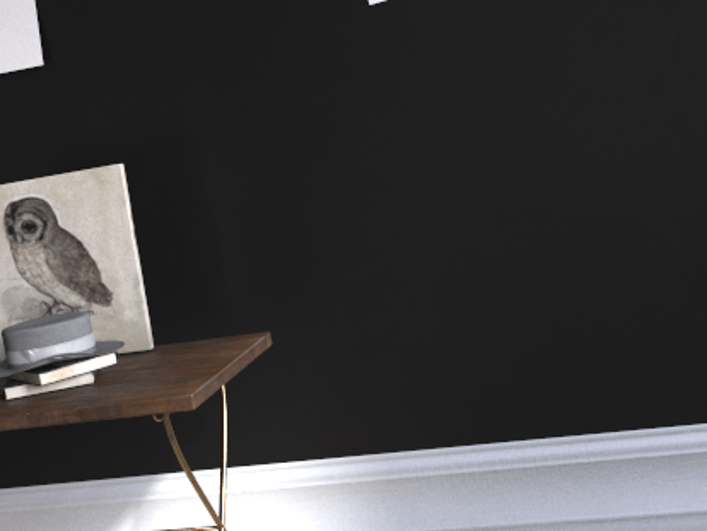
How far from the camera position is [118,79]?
3.74 m

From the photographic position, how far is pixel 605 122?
3.49 metres

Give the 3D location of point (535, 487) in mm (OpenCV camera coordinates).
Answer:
(422, 522, 3671)

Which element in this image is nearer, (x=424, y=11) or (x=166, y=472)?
(x=424, y=11)

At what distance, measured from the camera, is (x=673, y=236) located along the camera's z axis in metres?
3.51

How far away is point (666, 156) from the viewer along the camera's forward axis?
348 cm

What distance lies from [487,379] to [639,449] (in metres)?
0.37

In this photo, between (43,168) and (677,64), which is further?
(43,168)

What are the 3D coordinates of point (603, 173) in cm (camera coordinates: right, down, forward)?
(56, -21, 352)

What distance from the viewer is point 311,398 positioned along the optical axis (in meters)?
3.78

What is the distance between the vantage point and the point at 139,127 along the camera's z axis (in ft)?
12.3

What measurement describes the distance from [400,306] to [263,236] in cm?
37

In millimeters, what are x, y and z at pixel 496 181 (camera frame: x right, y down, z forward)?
(326, -195, 3576)

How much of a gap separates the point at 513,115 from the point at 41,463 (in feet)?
5.08

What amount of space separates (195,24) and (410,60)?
0.54m

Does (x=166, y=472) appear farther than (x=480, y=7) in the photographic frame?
Yes

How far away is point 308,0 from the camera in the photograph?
141 inches

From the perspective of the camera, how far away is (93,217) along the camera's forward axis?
138 inches

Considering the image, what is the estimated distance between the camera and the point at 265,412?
3816 millimetres

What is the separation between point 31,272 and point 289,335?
659 mm

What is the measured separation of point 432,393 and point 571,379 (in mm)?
326
